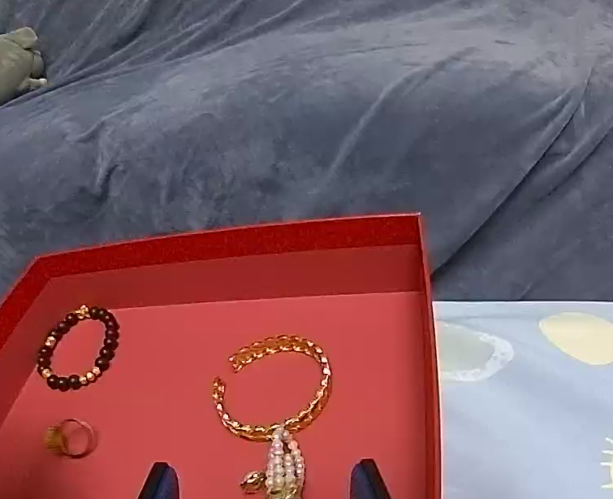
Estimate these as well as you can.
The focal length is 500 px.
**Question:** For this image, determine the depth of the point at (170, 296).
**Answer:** 29.4 centimetres.

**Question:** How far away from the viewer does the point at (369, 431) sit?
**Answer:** Maybe 20.2 centimetres.

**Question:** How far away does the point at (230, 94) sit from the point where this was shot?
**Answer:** Estimated at 67.7 centimetres.

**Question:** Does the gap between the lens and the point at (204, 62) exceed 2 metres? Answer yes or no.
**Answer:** No

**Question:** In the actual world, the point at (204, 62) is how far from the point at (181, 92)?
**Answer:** Roughly 14.1 centimetres in a straight line.

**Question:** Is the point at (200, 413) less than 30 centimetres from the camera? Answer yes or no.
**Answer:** Yes

